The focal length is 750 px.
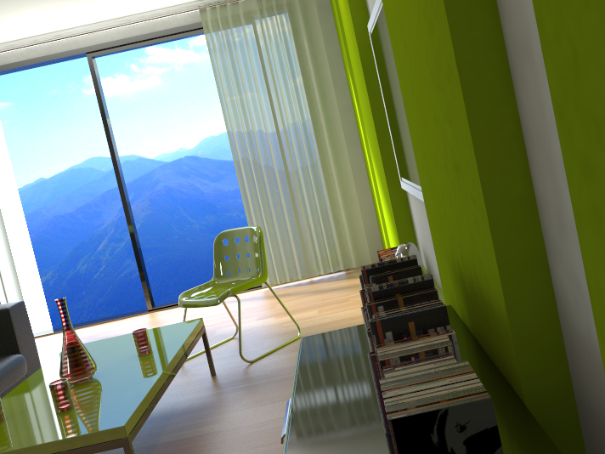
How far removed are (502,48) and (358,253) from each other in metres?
5.39

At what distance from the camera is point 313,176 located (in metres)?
6.73

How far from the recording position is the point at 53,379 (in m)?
3.76

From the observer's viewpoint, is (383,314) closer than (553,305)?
No

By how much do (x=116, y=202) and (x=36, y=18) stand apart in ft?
23.4

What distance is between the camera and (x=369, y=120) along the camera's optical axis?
4.74 m

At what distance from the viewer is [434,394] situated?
1.16 m

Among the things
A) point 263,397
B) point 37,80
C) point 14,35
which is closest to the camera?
point 263,397

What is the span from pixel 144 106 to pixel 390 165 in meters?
9.32

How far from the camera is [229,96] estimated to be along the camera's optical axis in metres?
6.69

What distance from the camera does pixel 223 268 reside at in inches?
201

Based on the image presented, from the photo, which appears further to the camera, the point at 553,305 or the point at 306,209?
the point at 306,209

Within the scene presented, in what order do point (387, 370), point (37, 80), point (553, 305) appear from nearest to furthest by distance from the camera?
point (387, 370) < point (553, 305) < point (37, 80)

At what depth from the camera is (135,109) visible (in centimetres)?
1295

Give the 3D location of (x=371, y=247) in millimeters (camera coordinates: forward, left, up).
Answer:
(6937, -640, -192)

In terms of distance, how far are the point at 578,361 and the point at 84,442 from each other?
196cm

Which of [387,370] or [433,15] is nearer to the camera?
[387,370]

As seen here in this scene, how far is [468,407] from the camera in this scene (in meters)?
1.09

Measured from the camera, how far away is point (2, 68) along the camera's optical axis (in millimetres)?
6861

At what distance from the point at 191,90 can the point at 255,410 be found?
392 inches

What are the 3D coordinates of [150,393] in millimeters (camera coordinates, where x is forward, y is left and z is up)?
(3175, 623, -684)

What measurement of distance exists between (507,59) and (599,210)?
71 centimetres

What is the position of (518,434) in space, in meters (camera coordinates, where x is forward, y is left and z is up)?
(1.40, -0.40, -0.39)
